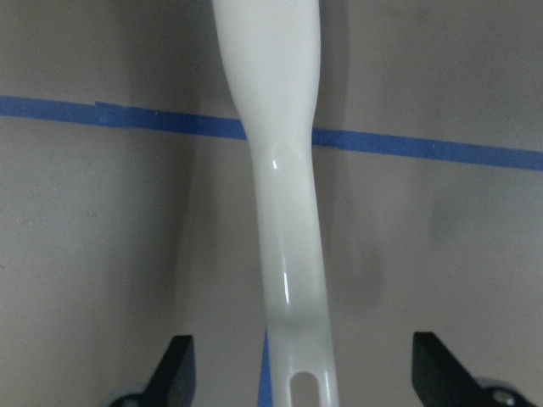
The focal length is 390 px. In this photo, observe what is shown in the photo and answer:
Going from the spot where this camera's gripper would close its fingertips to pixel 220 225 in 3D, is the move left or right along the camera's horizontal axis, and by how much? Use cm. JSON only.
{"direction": "left", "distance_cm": 4.0}

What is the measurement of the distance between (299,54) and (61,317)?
193 mm

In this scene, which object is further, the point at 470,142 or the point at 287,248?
the point at 470,142

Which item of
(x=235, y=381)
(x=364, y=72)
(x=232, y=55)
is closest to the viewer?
(x=232, y=55)

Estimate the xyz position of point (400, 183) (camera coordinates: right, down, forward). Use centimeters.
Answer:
(6.8, -1.1, 21.0)

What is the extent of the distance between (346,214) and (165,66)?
0.394 feet

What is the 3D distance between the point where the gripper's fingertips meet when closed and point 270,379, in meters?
0.090

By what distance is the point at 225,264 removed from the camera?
8.58 inches

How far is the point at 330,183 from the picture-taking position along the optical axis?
209 millimetres

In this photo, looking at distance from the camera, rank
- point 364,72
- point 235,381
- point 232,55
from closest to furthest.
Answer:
point 232,55, point 364,72, point 235,381

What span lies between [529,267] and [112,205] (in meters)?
0.235

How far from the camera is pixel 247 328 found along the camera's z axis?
0.746 ft

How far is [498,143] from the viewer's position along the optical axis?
0.208m

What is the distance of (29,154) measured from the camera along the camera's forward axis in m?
0.201

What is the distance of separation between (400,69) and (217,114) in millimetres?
95

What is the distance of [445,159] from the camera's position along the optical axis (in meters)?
0.208

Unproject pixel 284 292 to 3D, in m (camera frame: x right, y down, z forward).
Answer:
(0.005, 0.034, 0.151)

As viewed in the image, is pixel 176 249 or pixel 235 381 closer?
pixel 176 249

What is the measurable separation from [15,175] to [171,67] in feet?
0.325

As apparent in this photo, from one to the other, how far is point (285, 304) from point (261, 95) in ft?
0.259

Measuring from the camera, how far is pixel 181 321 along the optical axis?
0.739 feet

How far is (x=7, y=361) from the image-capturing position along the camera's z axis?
228 mm

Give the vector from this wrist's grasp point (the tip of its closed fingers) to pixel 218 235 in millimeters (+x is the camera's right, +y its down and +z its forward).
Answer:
(-42, -41, 54)

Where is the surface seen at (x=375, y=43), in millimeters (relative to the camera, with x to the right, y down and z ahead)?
(51, -79, 194)

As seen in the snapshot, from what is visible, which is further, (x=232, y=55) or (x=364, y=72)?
(x=364, y=72)

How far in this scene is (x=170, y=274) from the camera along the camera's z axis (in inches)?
8.60

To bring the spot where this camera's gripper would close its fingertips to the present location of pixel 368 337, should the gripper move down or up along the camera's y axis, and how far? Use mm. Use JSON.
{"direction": "down", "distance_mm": 20}
